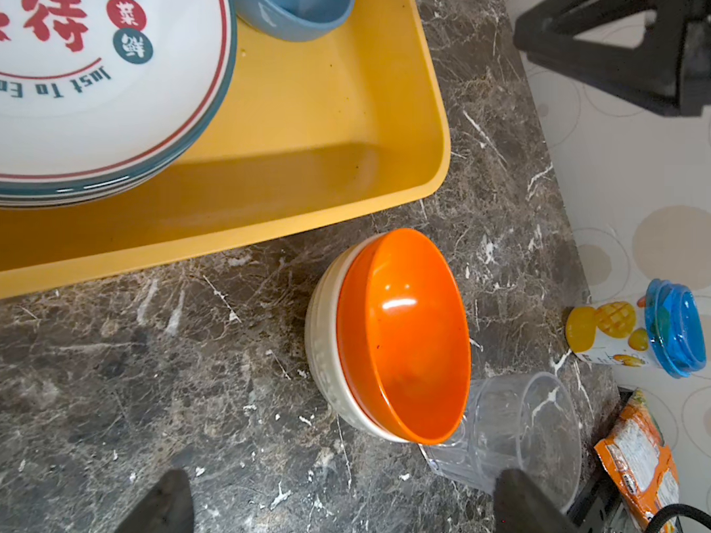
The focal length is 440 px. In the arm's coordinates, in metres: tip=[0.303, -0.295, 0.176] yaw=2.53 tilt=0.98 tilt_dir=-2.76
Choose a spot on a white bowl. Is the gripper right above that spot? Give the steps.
White bowl: at (322, 359)
Spot straight below the gripper: (125, 440)
Gap right in the image ≈ 0.080 m
Gap up in the image ≈ 0.037 m
Image right, in the arm's axes = (cos(yaw), sin(yaw)) = (cos(2.53), sin(2.53)) = (-0.819, 0.574)
Image up, in the arm's axes = (-sin(yaw), cos(yaw)) = (-0.574, -0.819)
Move = gap right × image right + gap up × image up = 0.080 × (-0.819, 0.574) + 0.037 × (-0.574, -0.819) = (-0.087, 0.016) m
New position = tip + move = (0.303, -0.295) + (-0.087, 0.016) = (0.216, -0.279) m
Distance to move = √((-0.087)² + 0.016²) = 0.088 m
Lined up (within 0.02 m)? 0.088 ≥ 0.02, so no
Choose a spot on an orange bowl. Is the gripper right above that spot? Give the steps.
Orange bowl: at (401, 334)
Spot straight below the gripper: (125, 440)
Gap right in the image ≈ 0.157 m
Gap up in the image ≈ 0.055 m
Image right, in the arm's axes = (cos(yaw), sin(yaw)) = (cos(2.53), sin(2.53)) = (-0.819, 0.574)
Image up, in the arm's axes = (-sin(yaw), cos(yaw)) = (-0.574, -0.819)
Move = gap right × image right + gap up × image up = 0.157 × (-0.819, 0.574) + 0.055 × (-0.574, -0.819) = (-0.160, 0.045) m
New position = tip + move = (0.303, -0.295) + (-0.160, 0.045) = (0.143, -0.250) m
Distance to move = √((-0.160)² + 0.045²) = 0.166 m
Lined up (within 0.02 m)? 0.166 ≥ 0.02, so no
